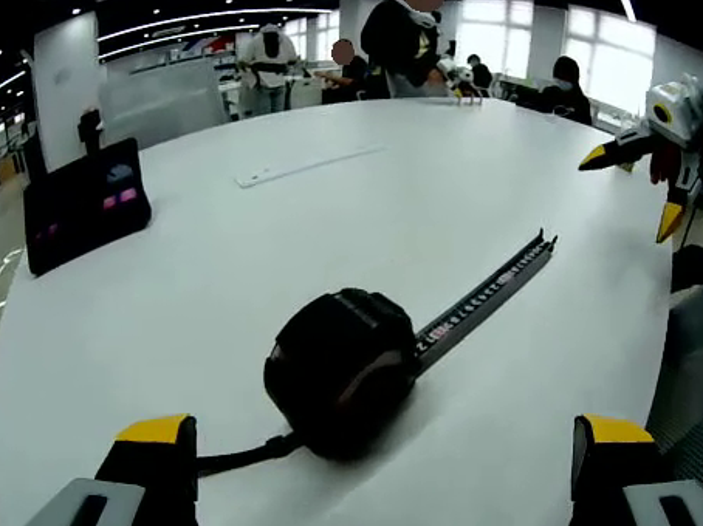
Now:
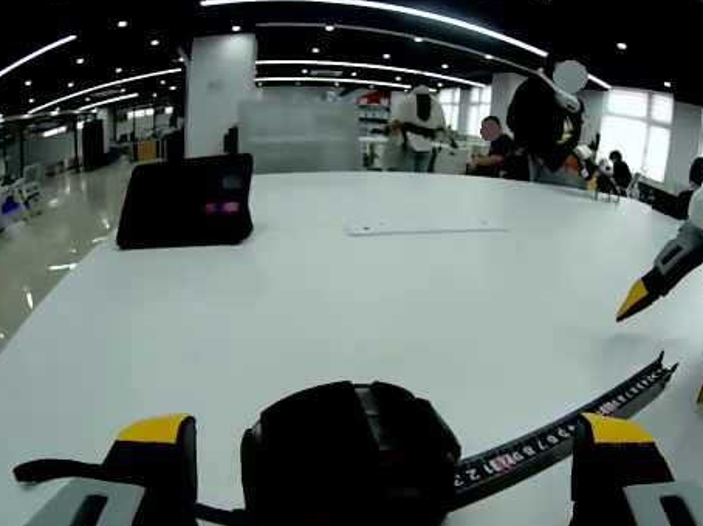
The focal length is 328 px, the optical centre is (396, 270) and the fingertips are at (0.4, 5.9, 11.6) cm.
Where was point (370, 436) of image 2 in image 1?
[361, 321]
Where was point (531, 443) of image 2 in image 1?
[455, 314]
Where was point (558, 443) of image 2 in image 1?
[474, 310]
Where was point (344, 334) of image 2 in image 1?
[275, 273]
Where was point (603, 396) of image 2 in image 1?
[500, 269]
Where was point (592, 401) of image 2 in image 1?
[492, 274]
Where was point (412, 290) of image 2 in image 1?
[318, 221]
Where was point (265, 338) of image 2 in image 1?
[212, 299]
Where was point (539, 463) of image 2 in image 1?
[465, 328]
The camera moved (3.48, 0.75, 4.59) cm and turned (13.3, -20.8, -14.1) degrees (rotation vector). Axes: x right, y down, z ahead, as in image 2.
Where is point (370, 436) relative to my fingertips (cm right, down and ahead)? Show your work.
In image 1: (361, 321)
Lens distortion: noticeable, but triangulation still works here
Without the rotation = (361, 321) rotated by (-13.3, 20.8, 14.1) degrees = (460, 410)
Disparity in x = 460 - 370 = 90 px
Pixels from centre = 460 - 396 = 64 px
Depth = (focal length * move right - pixels from centre * move ahead) / disparity = (328 * 3.48 - 64 * 4.59) / 90 = (1141.44 - 293.76) / 90 = 847.68 / 90 = 9.4 cm
Right of the camera: about -0.8 cm
Down from the camera: about 5.2 cm
From the fingertips = (right, down, depth) - fingertips = (-0.8, 5.2, 9.4) - (0.4, 5.9, 11.6) = (-1.2, -0.7, -2.2) cm
Between the fingers? yes
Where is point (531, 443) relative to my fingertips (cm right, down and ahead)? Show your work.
In image 1: (455, 314)
Lens distortion: too large to triangulate
Depth: about 16.6 cm
Right of the camera: about 8.2 cm
Down from the camera: about 10.4 cm
From the fingertips = (right, down, depth) - fingertips = (8.2, 10.4, 16.6) - (0.4, 5.9, 11.6) = (7.8, 4.5, 5.0) cm
Between the fingers? no
